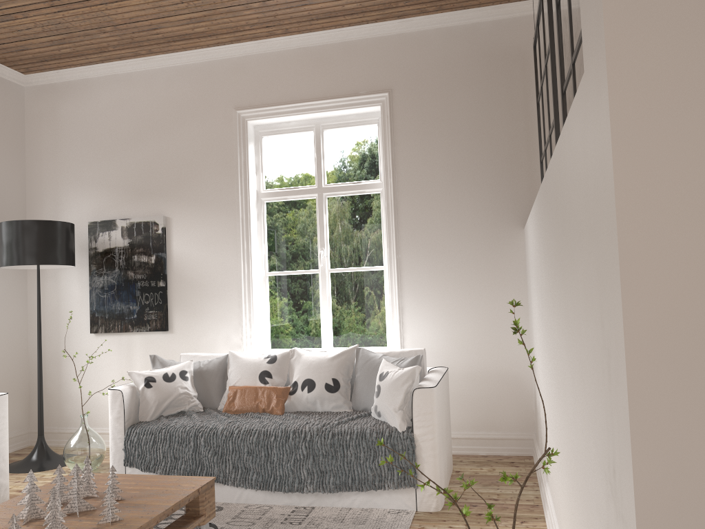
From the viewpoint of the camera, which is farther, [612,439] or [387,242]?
[387,242]

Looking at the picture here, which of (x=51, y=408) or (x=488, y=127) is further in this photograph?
(x=51, y=408)

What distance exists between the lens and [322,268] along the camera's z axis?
4705 mm

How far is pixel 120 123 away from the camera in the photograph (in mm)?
4978

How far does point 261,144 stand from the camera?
488 centimetres

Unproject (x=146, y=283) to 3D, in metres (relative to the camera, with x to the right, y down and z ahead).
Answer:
(-1.63, 0.15, 4.82)

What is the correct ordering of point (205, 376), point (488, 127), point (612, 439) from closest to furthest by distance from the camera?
point (612, 439), point (205, 376), point (488, 127)

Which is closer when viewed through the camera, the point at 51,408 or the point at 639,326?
the point at 639,326

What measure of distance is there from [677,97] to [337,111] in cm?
384

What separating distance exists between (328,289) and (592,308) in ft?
11.6

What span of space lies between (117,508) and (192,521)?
42 centimetres

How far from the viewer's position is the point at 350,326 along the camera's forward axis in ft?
15.3

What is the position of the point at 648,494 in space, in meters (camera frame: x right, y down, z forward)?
(0.44, 0.34, 0.91)

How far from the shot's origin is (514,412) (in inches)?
164

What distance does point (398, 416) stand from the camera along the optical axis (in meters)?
3.20

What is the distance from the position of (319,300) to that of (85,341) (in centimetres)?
197

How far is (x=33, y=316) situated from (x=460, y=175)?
3.68m

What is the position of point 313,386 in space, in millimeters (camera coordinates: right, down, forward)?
(-235, 737, 3682)

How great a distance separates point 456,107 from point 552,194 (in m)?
2.55

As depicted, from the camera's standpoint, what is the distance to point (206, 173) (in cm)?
478

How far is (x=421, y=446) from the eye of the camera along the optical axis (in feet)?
10.4

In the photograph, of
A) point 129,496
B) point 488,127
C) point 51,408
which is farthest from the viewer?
point 51,408

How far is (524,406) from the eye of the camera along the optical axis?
4.15 m
